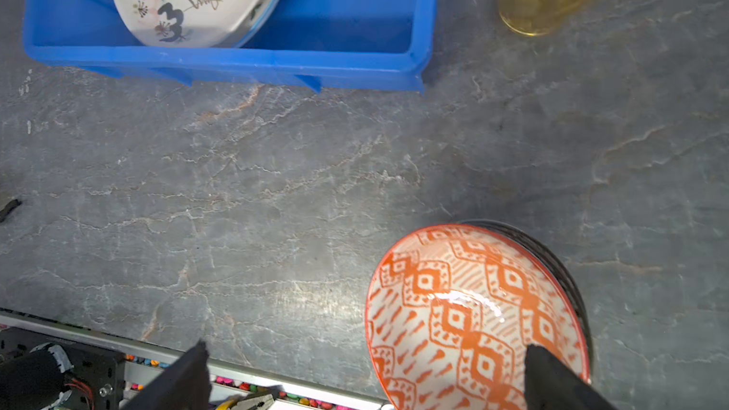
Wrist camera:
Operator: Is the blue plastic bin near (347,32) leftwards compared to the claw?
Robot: yes
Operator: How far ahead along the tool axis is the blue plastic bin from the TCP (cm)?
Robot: 27.7cm
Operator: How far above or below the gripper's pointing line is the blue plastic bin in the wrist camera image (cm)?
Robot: 6.7cm up
